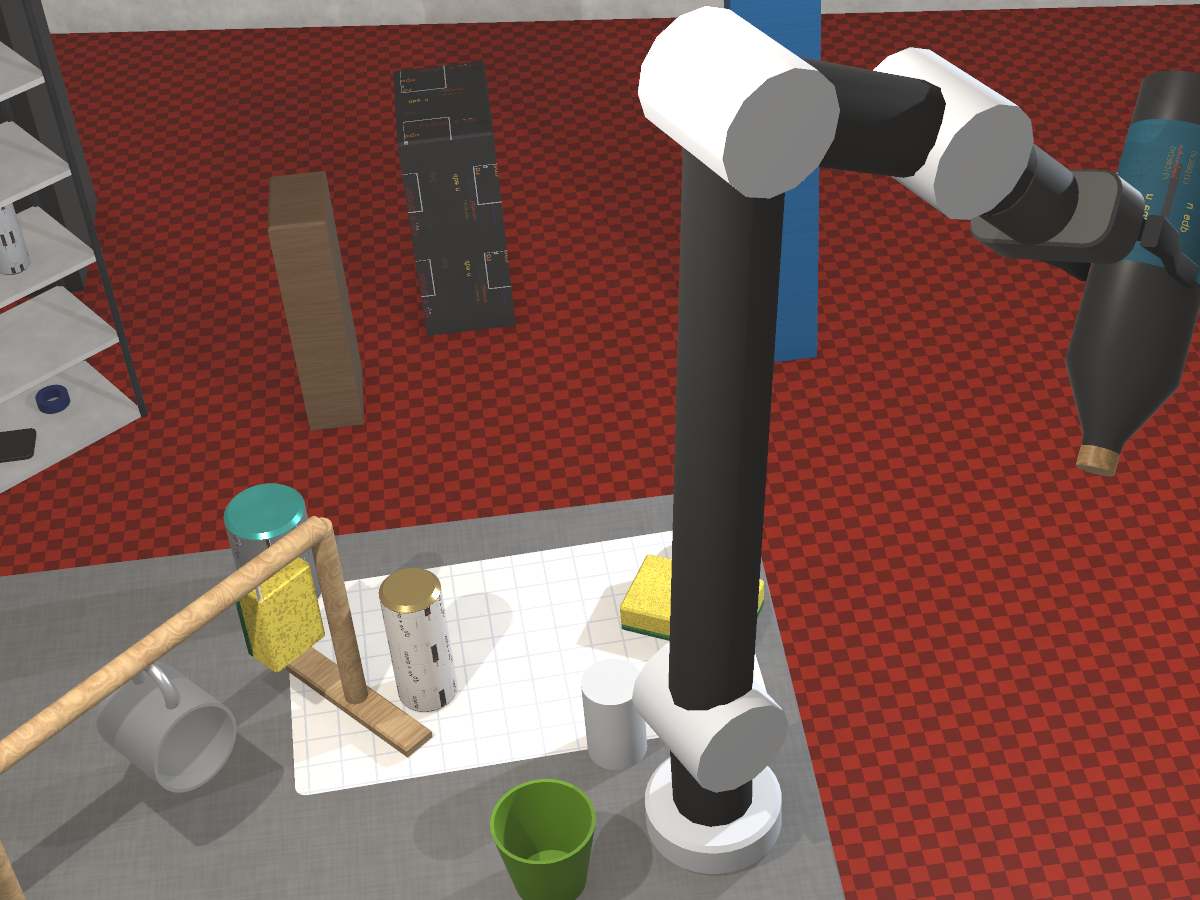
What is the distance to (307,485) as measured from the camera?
3165mm

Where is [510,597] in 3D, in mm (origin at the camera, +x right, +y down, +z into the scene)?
(-83, 137, 1837)

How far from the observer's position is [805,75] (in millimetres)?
1151

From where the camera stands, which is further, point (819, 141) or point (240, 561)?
point (240, 561)

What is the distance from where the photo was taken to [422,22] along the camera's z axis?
13.975 feet

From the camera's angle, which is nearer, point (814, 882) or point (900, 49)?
point (814, 882)

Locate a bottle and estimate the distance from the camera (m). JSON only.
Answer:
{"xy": [1138, 290], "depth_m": 1.489}

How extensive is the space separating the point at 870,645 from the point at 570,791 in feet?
4.345

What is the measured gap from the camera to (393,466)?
3.186 m

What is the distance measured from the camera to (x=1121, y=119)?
12.495 ft

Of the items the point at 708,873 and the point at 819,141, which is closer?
the point at 819,141

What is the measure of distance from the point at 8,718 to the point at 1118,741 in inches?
60.48

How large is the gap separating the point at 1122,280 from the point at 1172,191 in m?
0.078

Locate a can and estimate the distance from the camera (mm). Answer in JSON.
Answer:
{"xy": [418, 639], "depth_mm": 1672}

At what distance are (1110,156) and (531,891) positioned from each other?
8.377 feet

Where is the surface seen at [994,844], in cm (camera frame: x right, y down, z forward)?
(51.1, 51.1, 255.6)

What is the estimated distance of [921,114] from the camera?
4.168 ft

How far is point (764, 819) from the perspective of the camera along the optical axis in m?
1.583

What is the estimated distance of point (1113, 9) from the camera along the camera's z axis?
4.121 m
